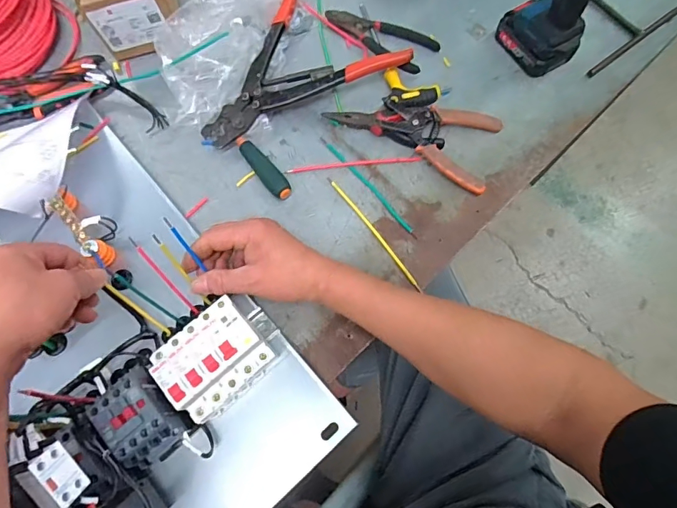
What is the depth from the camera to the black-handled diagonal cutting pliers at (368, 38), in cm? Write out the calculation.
Opposite edges: (325, 12), (440, 49)
Physical span across the view ≈ 16.3 cm
Apparent span = sqrt((440 - 325)^2 + (49 - 12)^2) = 121 px
Focal length ≈ 450 px
Depth = focal length * physical span / apparent span = 450 * 16.3 / 121 = 60.6 cm
